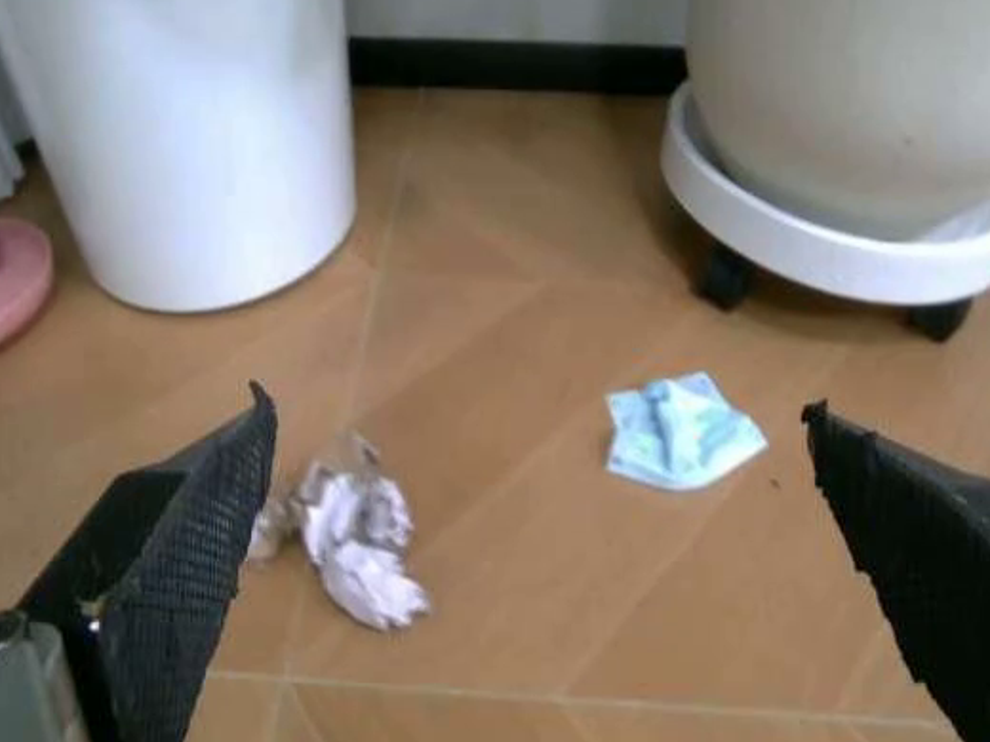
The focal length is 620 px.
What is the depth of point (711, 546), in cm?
52.2
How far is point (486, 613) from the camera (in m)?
0.49
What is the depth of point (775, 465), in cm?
57.3
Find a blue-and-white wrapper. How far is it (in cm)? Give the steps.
Location: (684, 427)
Endpoints: (610, 446), (755, 420)
Apparent size = √((755 - 610)² + (446 - 420)²) = 147 px
True size ≈ 14.8 cm
Depth = focal length · true size / apparent size = 620 · 14.8 / 147 = 62.4 cm
